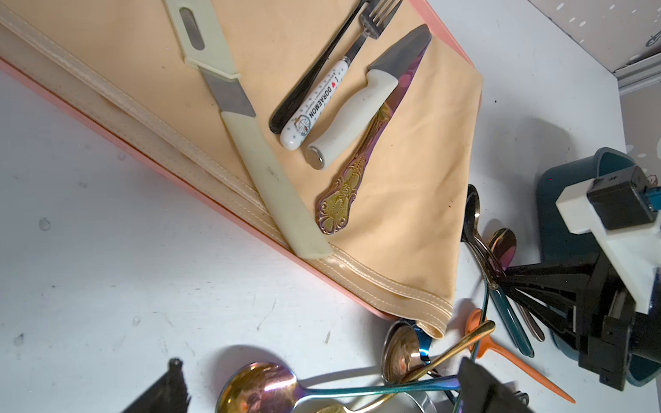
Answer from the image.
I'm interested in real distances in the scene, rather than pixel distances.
The spot at pixel (71,215) is how far from the spot at pixel (131,373)? No need to be exact. Spell it out.
Answer:
eighty millimetres
Estimate, in the real 3D scene, the distance from the spot at pixel (562,125) to the spot at pixel (379,1). No need to be exact. Spell it out.
Answer:
three hundred sixty-seven millimetres
Tell me how far into the scene the spot at pixel (71,215) sits, measured from the camera. No need to be exact. Spell it out.
Answer:
one hundred thirty-nine millimetres
So how much further back is the spot at pixel (379,1) than the spot at pixel (140,411), then? No need to be exact. Spell it out.
Answer:
one hundred eighty-five millimetres
The spot at pixel (2,274) to the spot at pixel (140,411), how far? No need to be exact. Spell it out.
Answer:
one hundred eleven millimetres
